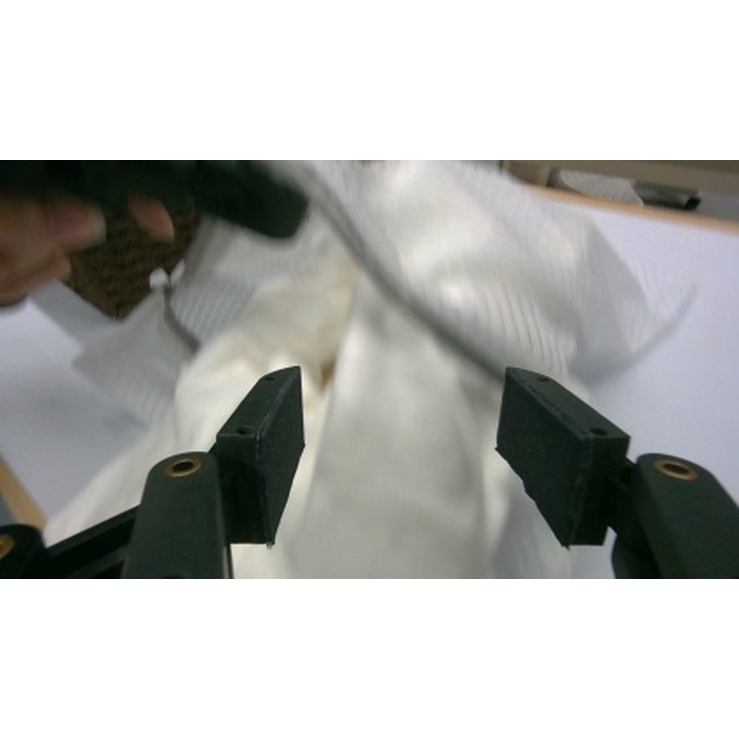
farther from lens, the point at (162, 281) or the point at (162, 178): The point at (162, 281)
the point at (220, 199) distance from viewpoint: 12.3 centimeters
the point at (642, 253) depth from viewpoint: 32.2 centimeters
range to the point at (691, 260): 31.1 centimeters
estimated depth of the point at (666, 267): 30.6 centimeters
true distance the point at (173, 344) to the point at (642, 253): 38.5 centimeters
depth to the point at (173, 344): 26.6 centimeters
